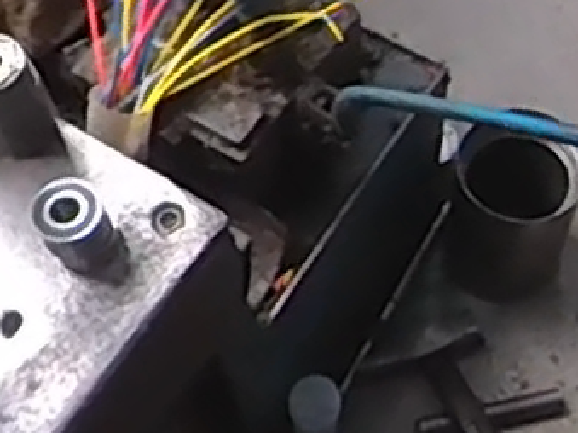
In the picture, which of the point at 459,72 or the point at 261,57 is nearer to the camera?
the point at 261,57

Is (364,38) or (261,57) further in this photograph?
(364,38)

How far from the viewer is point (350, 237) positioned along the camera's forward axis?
1.054 meters

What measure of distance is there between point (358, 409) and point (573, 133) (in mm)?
511

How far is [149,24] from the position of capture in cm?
77.1

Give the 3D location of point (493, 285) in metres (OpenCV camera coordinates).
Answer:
(0.206, 0.070, 1.075)

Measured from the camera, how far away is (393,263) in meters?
1.067

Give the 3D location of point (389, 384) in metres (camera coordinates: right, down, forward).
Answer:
(0.096, 0.160, 1.025)

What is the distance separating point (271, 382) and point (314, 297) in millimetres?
193

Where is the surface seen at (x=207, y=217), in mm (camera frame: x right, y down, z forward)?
(-48, 0, 642)

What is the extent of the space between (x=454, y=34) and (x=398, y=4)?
0.244 ft

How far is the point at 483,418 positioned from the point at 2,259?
0.470 m

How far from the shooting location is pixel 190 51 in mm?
755

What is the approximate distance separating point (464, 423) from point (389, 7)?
50.1 cm

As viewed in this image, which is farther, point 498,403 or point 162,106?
point 498,403

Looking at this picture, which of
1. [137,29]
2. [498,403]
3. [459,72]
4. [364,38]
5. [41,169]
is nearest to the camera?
[41,169]

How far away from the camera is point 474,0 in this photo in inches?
47.84

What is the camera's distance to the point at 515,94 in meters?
1.187

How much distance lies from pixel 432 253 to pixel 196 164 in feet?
1.238

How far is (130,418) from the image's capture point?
0.871 m

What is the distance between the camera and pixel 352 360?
3.456 ft

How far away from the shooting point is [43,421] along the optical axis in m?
0.590

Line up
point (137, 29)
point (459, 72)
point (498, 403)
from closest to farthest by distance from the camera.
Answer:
1. point (137, 29)
2. point (498, 403)
3. point (459, 72)
